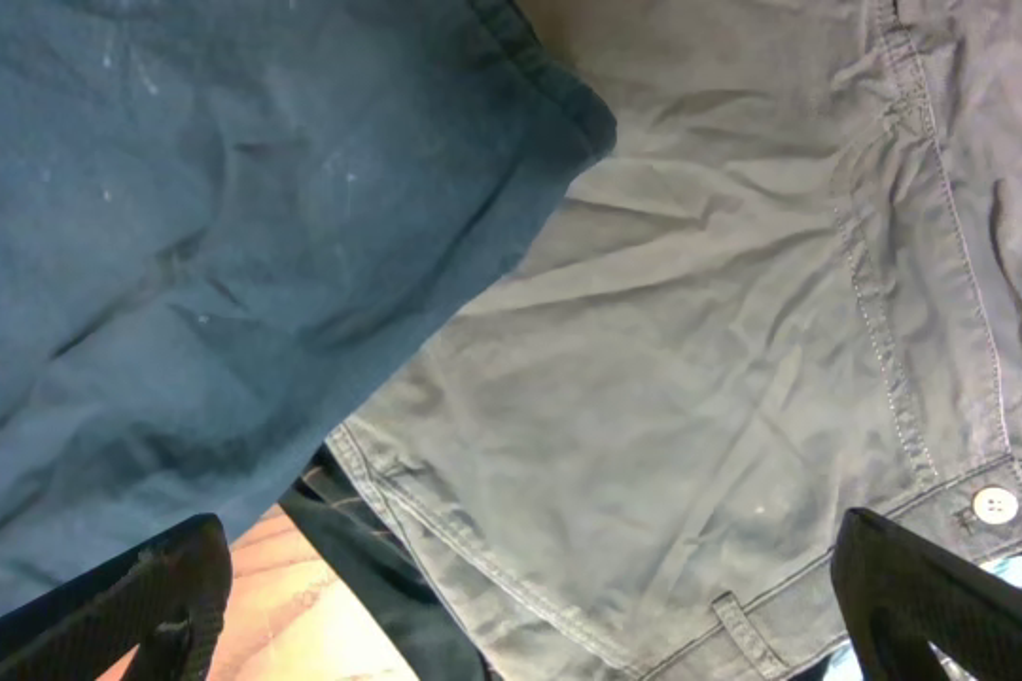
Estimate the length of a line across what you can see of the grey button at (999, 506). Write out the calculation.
Physical size ≈ 2.0 cm
Endpoints: (971, 506), (1019, 506)
Size in pixels = 1019 - 971 = 48 px
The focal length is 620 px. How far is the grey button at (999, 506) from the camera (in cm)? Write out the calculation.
Depth = focal length * physical size / size in pixels = 620 * 2.0 / 48 = 25.8 cm
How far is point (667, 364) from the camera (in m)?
0.258
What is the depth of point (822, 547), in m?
0.266
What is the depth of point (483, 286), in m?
0.257
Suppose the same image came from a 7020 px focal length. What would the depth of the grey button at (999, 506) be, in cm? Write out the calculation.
Depth = focal length * physical size / size in pixels = 7020 * 2.0 / 48 = 292.5 cm
